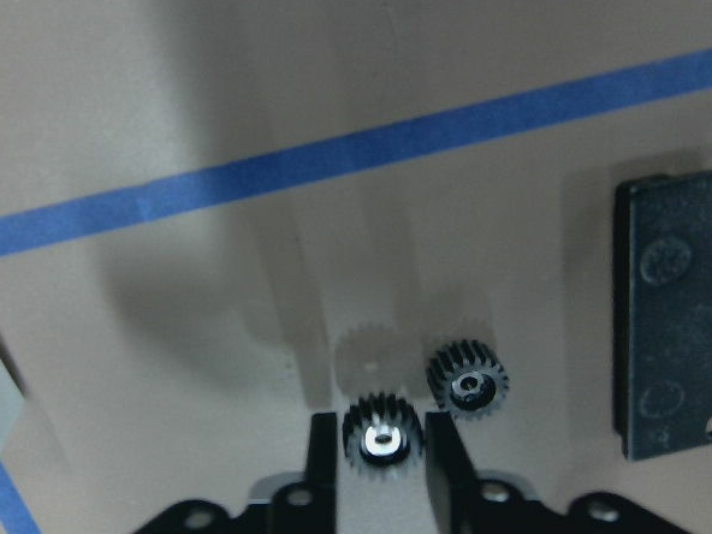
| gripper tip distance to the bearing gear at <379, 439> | 0.1 inches |
